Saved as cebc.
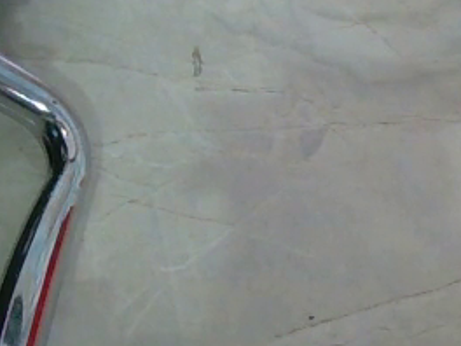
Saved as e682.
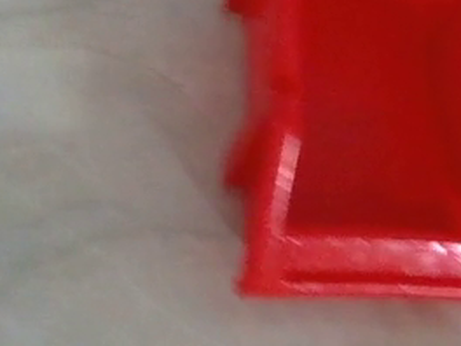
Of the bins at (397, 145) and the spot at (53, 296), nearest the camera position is the spot at (53, 296).
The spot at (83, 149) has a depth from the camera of 281 millimeters.
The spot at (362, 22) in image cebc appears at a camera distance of 201 millimeters.
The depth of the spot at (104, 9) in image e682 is 310 millimeters.
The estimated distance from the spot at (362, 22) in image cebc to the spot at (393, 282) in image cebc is 84 millimeters.
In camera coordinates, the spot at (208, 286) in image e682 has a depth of 270 millimeters.
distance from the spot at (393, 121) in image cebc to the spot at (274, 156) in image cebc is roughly 34 millimeters
